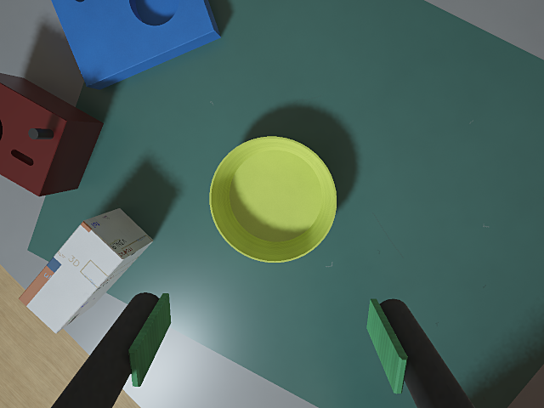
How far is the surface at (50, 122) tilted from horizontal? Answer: 0 deg
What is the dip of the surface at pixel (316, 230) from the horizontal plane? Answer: 68 deg
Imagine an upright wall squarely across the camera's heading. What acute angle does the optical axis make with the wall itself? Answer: 13 deg
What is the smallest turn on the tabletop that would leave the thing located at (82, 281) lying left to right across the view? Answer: 46 deg
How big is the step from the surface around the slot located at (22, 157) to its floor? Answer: 0.2 inches
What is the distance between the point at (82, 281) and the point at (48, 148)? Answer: 4.2 inches
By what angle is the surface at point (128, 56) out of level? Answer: 0 deg
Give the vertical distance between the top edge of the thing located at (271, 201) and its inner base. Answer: 0.9 inches
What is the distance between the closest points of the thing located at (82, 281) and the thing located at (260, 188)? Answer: 2.8 inches
